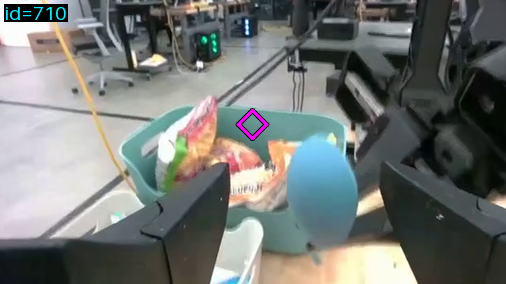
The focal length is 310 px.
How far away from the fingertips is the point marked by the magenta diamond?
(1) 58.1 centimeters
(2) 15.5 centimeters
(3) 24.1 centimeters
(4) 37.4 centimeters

(4)

